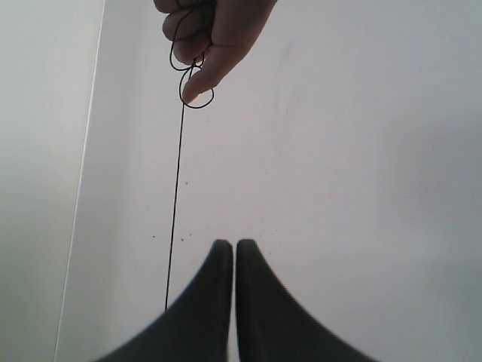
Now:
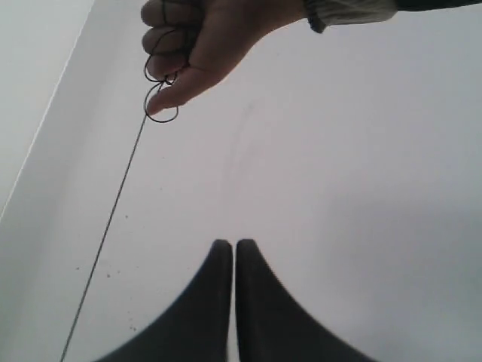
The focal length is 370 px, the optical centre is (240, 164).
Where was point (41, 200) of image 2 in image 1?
[111, 182]
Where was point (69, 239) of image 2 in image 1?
[144, 213]
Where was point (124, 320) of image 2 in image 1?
hidden
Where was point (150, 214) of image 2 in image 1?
[211, 178]
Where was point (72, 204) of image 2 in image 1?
[139, 180]
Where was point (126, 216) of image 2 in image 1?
[190, 184]
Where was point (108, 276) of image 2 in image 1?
[182, 240]
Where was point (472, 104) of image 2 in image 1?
out of view
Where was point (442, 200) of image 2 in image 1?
out of view
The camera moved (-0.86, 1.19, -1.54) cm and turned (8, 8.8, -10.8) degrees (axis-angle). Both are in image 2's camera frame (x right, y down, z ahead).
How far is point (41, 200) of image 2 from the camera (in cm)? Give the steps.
Match in image 1: (111, 182)
Lens distortion: small
Corrected for the turn = (111, 182) rotated by (-8, -8.8, 10.8) degrees = (35, 205)
Parallax in x = 35 - 41 = -6 px, too small to triangulate
Depth by eye: about 97.7 cm
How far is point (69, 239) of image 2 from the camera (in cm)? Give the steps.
Match in image 1: (144, 213)
Lens distortion: small
Corrected for the turn = (144, 213) rotated by (-8, -8.8, 10.8) degrees = (64, 245)
Parallax in y = 245 - 239 = 6 px, too small to triangulate
Depth by eye: about 89.9 cm
